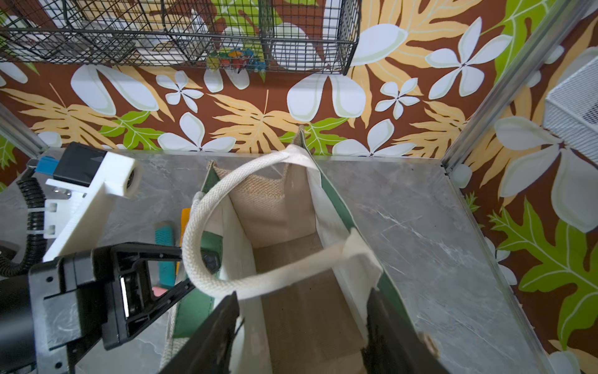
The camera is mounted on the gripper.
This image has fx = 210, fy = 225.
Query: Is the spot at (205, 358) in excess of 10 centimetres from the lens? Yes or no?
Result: No.
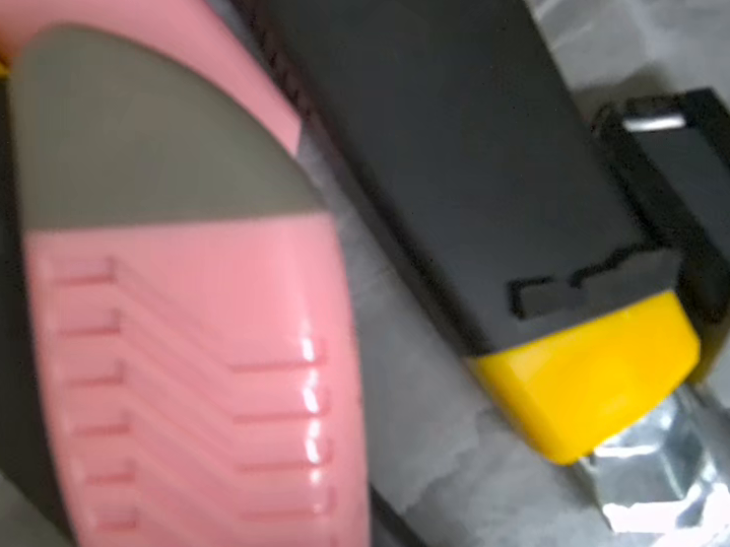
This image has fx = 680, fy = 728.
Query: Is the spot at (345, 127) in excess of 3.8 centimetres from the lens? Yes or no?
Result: Yes.
